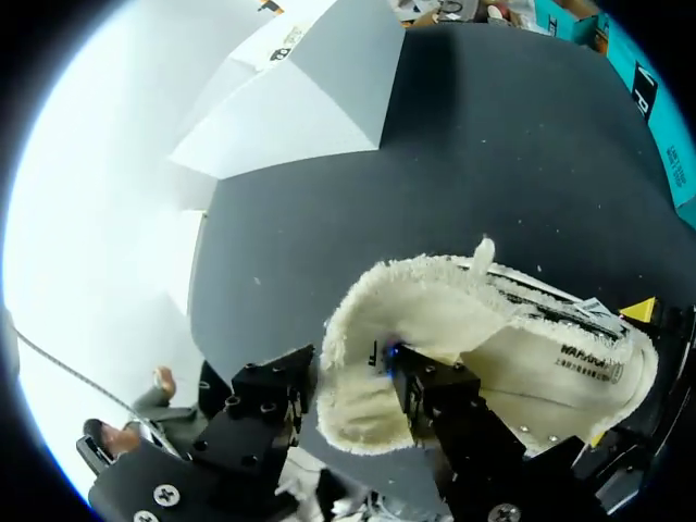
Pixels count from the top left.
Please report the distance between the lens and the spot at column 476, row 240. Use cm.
16.6cm
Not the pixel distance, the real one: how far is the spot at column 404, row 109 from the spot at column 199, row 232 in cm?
89.7cm
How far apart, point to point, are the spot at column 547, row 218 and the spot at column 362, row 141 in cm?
18.7cm
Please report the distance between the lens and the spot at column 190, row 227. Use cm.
82.3cm
